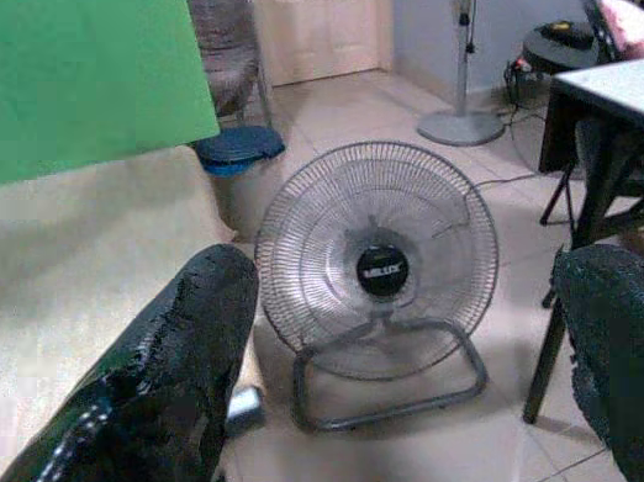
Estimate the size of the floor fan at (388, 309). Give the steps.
True span ≈ 53.2 cm
Edges: (350, 146), (413, 412)
Apparent span = √((413 − 350)² + (412 − 146)²) = 273 px
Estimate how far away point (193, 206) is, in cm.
40.6
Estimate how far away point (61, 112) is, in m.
0.44
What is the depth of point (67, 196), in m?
0.43
